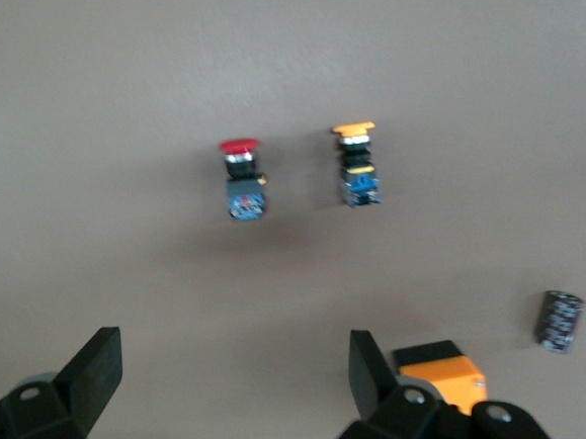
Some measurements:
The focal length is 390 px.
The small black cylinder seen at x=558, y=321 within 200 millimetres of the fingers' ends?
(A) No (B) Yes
(A)
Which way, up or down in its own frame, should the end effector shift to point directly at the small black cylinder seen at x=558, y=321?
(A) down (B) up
(A)
